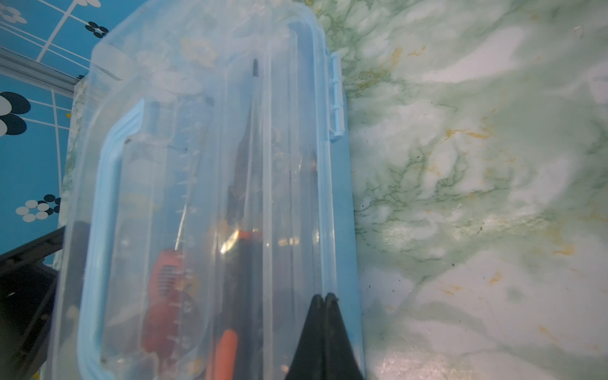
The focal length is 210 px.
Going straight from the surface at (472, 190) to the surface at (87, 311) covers 229 mm.
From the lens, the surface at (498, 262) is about 137 mm away.
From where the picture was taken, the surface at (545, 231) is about 129 mm away.
